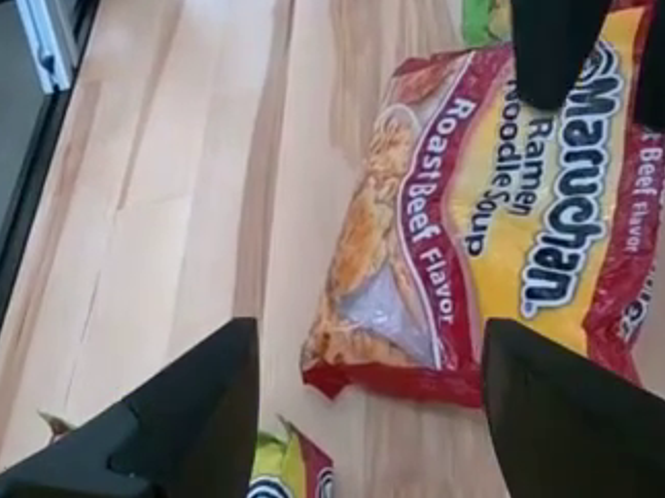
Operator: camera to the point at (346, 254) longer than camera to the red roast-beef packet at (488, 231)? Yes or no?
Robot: Yes
